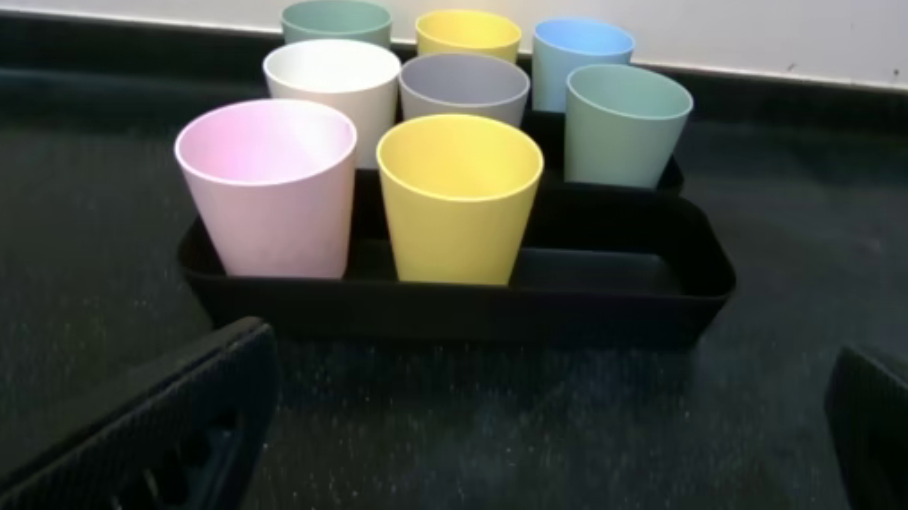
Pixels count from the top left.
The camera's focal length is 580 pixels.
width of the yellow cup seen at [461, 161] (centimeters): 6.3
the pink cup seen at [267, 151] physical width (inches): 2.6
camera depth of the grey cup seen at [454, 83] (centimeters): 36.1
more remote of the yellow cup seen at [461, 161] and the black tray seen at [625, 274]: black tray
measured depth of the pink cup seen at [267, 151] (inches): 11.1
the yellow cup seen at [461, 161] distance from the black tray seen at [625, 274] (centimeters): 12.1
